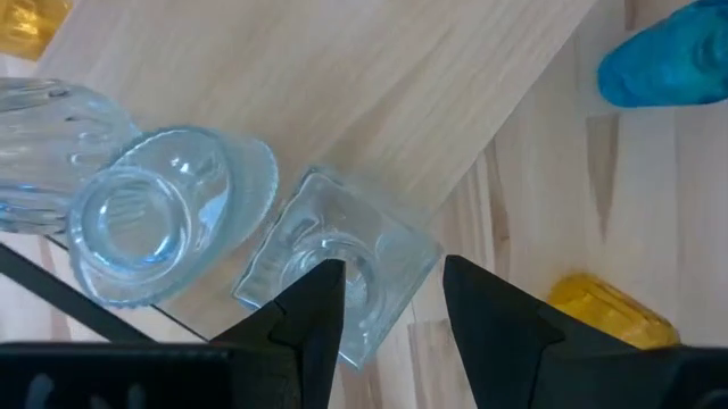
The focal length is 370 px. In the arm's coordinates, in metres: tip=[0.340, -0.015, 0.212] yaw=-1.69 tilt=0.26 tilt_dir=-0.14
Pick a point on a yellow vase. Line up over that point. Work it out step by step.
Yellow vase: at (585, 297)
Spot straight below the gripper: (388, 236)
Gap right in the picture ≈ 0.182 m
Gap up in the picture ≈ -0.079 m
Picture right, in the arm's axes = (cos(yaw), sin(yaw)) = (cos(-1.69), sin(-1.69)) = (-0.119, -0.993)
Picture up, in the arm's axes = (-sin(yaw), cos(yaw)) = (0.993, -0.119)
Move = gap right × picture right + gap up × picture up = 0.182 × (-0.119, -0.993) + (-0.079) × (0.993, -0.119) = (-0.100, -0.171) m
Goal = tip + move = (0.340, -0.015) + (-0.100, -0.171) = (0.240, -0.186) m
Length of the move = √((-0.100)² + (-0.171)²) = 0.198 m
Lined up to begin with (within 0.02 m)? 0.198 ≥ 0.02, so no
